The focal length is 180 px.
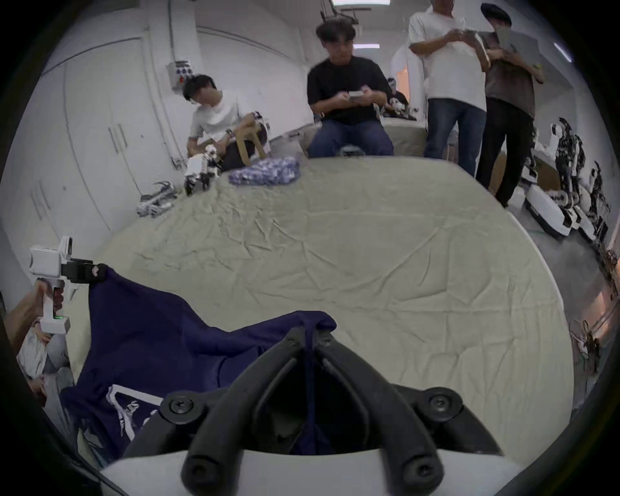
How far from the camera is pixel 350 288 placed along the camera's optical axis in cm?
25.3

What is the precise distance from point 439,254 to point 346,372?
0.29 m

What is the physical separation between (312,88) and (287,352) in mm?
1205

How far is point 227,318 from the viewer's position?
245mm

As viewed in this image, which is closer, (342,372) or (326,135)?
(342,372)

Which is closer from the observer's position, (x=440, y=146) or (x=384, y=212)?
(x=384, y=212)

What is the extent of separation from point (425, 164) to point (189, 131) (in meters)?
1.55

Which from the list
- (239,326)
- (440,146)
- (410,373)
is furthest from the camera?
(440,146)

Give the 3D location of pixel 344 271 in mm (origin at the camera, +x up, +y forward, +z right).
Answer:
(-35, 280, 54)

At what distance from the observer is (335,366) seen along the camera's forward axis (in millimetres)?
68

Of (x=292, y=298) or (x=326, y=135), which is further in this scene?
(x=326, y=135)

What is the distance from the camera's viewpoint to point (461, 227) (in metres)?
0.30

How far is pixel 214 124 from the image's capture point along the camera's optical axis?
1003 mm

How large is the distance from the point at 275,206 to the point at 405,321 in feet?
1.34

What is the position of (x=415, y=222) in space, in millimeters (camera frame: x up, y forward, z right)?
(54, 338, 219)

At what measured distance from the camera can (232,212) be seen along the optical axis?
1.670ft

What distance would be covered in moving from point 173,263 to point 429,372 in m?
0.53

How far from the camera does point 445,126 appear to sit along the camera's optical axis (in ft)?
2.54

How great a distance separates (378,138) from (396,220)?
2.343ft

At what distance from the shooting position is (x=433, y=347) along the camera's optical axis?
0.16 meters

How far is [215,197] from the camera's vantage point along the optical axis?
0.64 m

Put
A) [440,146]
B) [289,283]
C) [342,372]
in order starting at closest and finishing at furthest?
[342,372]
[289,283]
[440,146]

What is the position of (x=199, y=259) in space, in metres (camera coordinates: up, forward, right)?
(-0.025, 0.364, -0.247)
